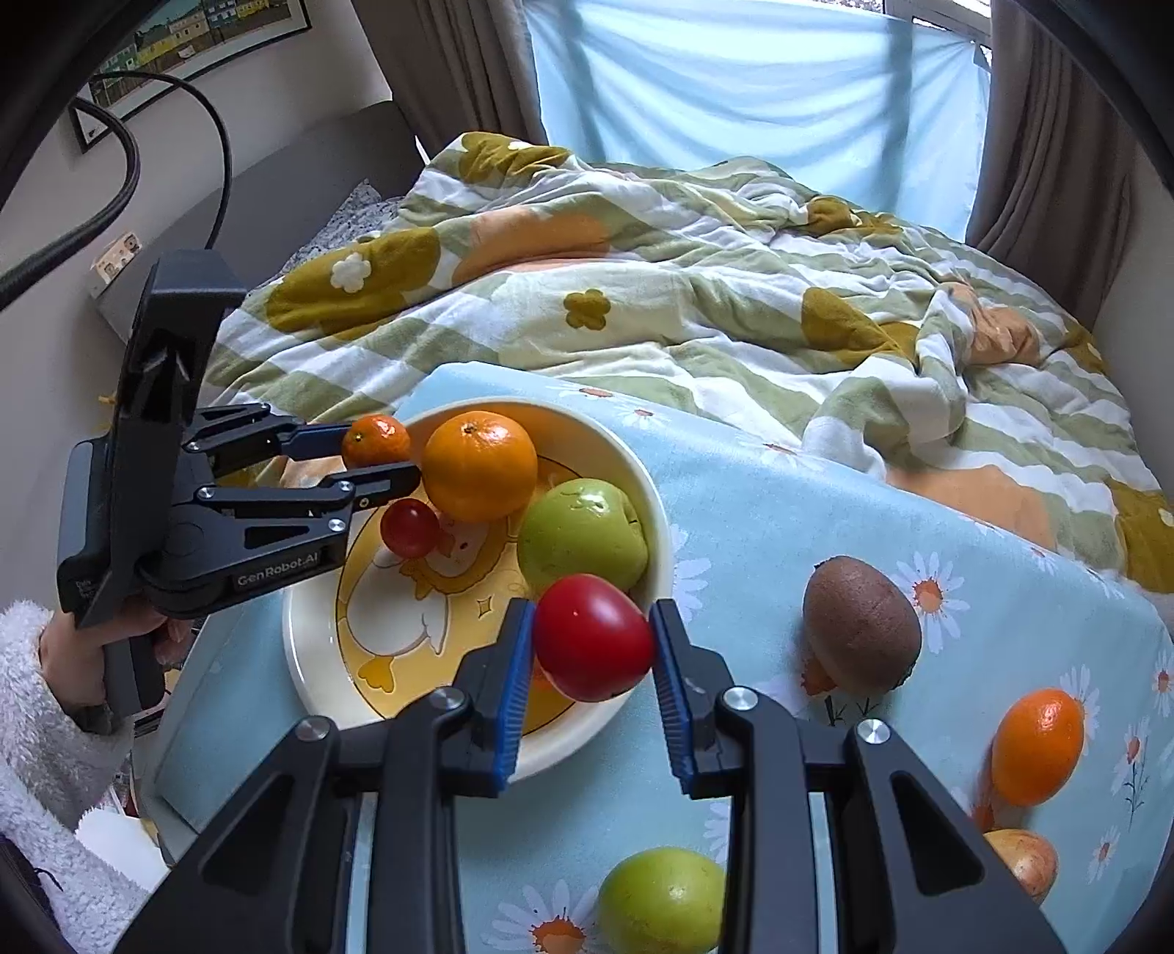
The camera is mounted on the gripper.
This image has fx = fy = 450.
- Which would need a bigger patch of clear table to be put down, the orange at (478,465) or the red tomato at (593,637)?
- The orange.
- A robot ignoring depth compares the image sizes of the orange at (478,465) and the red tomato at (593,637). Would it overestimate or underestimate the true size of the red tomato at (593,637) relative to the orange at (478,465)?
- Overestimate.
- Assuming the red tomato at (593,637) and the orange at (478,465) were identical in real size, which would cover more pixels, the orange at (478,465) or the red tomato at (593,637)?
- The red tomato.
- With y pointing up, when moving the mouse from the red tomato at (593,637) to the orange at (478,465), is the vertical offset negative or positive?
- Positive.
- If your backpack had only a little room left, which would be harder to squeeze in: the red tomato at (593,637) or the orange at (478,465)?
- The orange.
